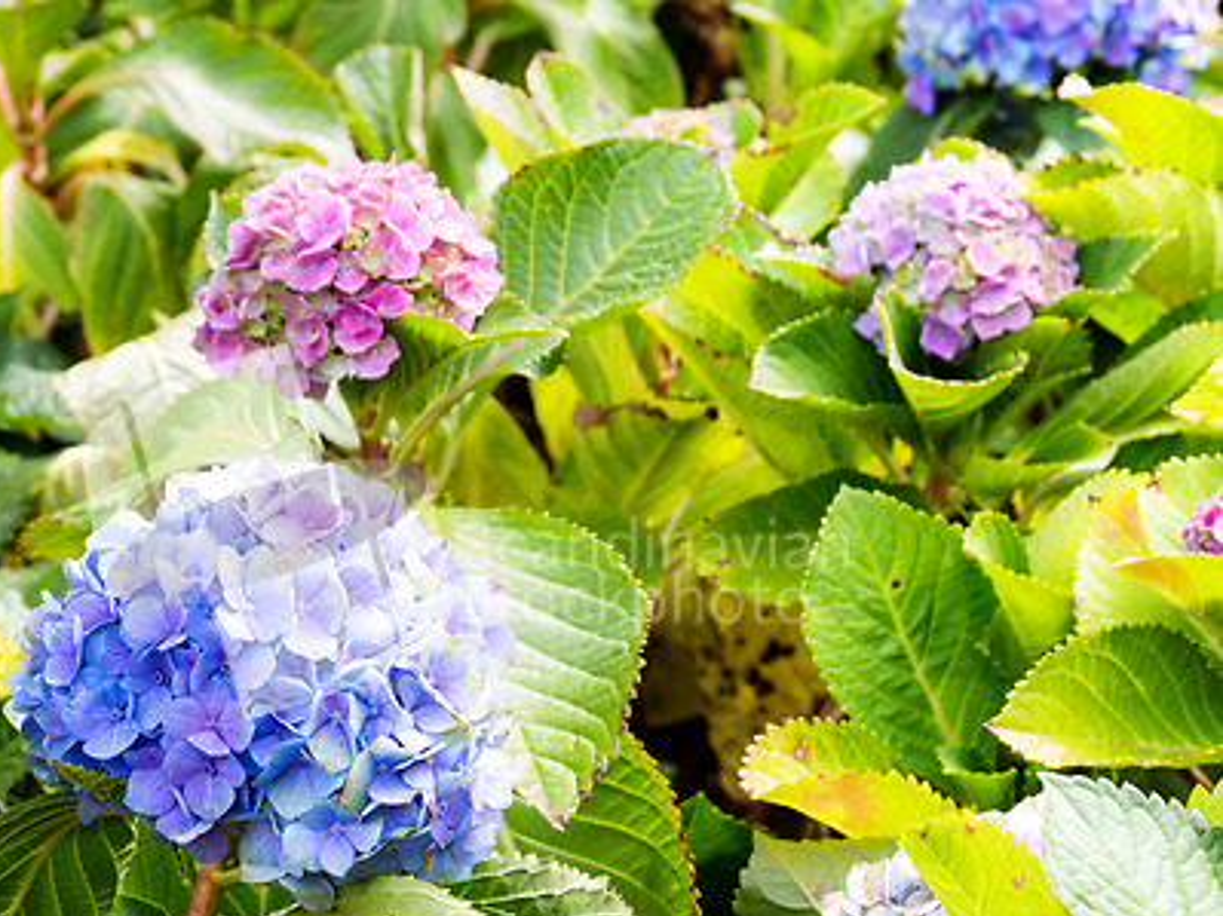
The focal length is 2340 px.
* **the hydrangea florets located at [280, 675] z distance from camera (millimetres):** 715
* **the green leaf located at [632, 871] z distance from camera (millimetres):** 888
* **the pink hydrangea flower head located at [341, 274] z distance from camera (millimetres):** 851
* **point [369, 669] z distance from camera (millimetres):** 715
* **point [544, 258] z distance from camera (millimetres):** 948
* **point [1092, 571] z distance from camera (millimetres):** 892
